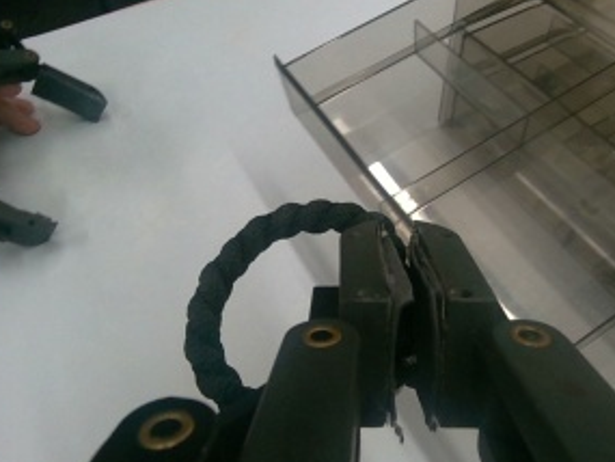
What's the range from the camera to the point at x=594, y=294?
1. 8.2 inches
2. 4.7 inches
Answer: 1
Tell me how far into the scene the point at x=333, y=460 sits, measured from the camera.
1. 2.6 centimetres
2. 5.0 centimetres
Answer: 2
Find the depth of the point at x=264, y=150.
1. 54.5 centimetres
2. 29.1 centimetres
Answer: 2
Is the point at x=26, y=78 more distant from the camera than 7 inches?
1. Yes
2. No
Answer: 1
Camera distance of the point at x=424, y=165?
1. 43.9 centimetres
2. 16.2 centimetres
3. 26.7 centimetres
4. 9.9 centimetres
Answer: 3
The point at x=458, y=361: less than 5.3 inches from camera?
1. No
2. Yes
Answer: 2
